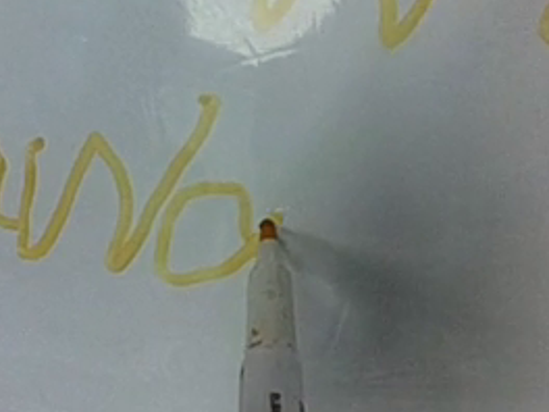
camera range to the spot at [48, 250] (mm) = 152
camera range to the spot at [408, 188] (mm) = 134
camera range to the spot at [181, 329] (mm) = 155
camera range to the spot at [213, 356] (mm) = 157
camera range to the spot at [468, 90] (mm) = 125
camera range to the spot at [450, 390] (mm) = 152
